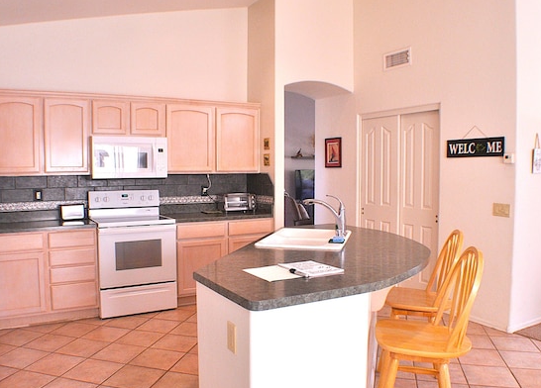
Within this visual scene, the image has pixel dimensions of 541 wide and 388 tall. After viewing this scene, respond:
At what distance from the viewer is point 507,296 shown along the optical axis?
388 cm

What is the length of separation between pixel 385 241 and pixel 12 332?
10.4ft

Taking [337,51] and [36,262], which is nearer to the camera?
[36,262]

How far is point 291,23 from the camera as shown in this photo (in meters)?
4.96

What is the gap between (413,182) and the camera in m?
4.75

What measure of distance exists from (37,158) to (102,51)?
138cm

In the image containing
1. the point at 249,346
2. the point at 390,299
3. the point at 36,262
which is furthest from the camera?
the point at 36,262

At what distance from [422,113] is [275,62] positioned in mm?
1610

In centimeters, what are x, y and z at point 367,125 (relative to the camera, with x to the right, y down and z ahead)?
(110, -79, 524)

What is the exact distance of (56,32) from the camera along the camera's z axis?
450 centimetres

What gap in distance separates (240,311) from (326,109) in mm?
4366

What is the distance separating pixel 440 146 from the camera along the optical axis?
4.35 m

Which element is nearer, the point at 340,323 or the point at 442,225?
the point at 340,323

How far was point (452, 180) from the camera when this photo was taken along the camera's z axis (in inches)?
168

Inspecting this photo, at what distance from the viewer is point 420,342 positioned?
7.18ft

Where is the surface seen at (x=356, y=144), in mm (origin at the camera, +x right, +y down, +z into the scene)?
(997, -584, 5342)

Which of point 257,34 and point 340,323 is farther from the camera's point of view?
point 257,34

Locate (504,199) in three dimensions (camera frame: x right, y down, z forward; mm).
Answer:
(1948, 45, 3864)

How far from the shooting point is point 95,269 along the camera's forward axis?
412cm

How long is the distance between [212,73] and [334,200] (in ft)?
7.02

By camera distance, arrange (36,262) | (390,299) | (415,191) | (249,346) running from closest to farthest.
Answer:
1. (249,346)
2. (390,299)
3. (36,262)
4. (415,191)

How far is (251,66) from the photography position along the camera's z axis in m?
5.41

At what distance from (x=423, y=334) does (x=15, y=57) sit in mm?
4337
